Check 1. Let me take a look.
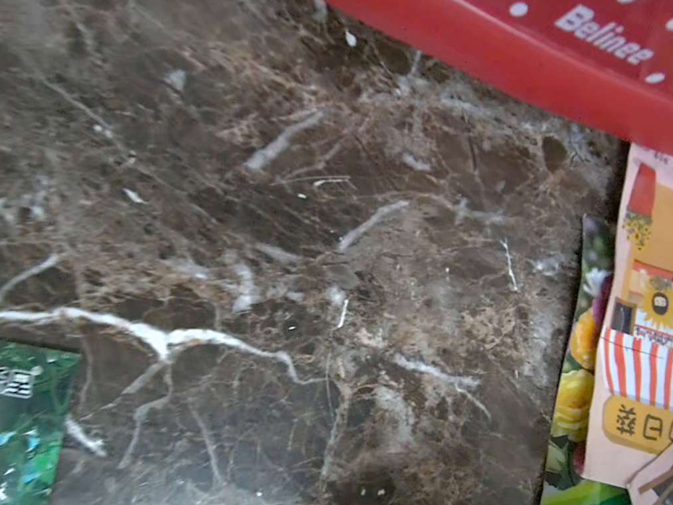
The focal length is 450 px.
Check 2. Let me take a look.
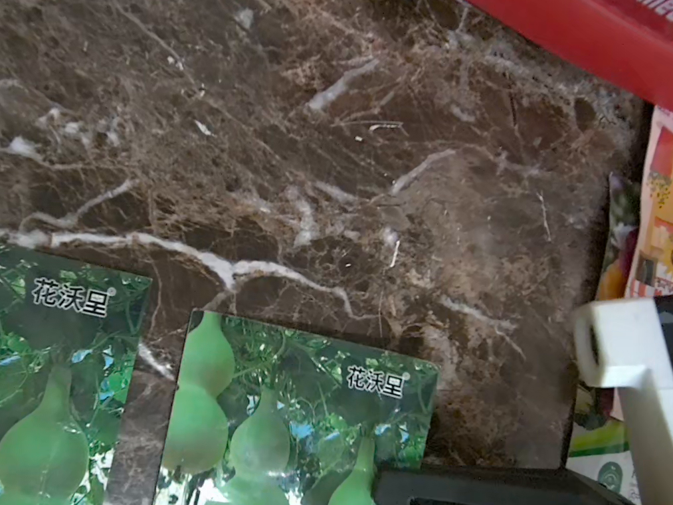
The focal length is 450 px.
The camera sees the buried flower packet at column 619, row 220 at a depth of 27.8 cm.
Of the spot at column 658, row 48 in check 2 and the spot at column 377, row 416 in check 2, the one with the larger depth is the spot at column 658, row 48 in check 2.
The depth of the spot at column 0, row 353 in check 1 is 14.8 cm.
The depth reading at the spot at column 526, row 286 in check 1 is 24.7 cm.
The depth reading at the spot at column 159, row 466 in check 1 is 16.7 cm.
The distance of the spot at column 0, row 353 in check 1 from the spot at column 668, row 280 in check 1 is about 32.7 cm.
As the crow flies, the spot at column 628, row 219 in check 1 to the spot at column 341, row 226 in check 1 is 15.9 cm.
